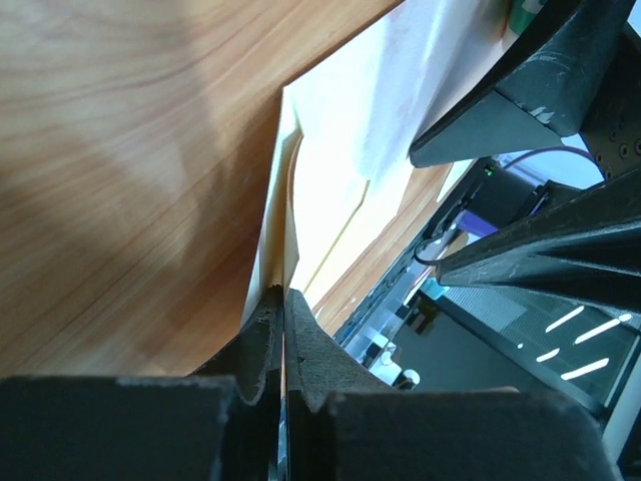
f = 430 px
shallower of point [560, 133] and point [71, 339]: point [71, 339]
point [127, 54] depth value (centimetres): 6
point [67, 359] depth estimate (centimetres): 8
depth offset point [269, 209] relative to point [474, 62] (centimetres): -10
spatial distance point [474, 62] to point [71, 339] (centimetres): 21
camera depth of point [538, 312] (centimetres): 446
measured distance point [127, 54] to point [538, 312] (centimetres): 497
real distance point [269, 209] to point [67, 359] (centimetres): 6
